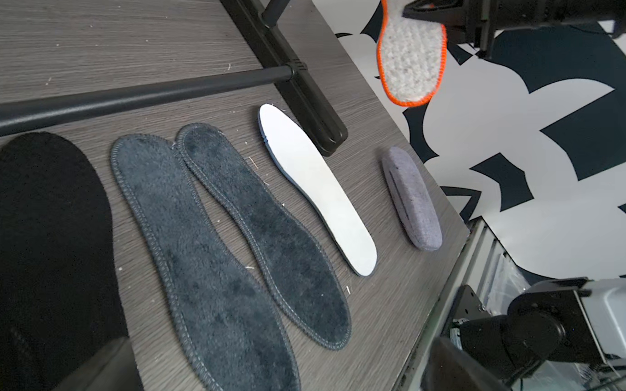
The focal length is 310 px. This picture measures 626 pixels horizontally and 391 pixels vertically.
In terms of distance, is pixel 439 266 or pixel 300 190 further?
pixel 439 266

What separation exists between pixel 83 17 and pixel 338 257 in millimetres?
354

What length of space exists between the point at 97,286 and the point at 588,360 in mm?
433

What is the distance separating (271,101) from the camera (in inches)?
15.81

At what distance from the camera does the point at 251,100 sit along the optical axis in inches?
14.85

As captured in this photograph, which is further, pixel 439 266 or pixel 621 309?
pixel 439 266

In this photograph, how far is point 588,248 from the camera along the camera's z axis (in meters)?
0.601

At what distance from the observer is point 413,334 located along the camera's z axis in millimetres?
391

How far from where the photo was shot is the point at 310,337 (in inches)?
11.48

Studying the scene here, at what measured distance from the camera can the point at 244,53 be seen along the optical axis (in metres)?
0.410

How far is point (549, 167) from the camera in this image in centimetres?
58.6

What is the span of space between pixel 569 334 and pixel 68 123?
1.617 feet

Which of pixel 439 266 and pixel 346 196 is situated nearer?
pixel 346 196

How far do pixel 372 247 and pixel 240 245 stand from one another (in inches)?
7.17

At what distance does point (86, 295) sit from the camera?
0.181 meters

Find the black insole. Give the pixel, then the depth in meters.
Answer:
(40, 245), 0.173 meters

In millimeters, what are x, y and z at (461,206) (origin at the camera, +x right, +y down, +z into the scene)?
(304, 20, 685)

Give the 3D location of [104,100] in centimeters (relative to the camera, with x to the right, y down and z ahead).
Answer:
(-17.9, -7.7, 23.8)
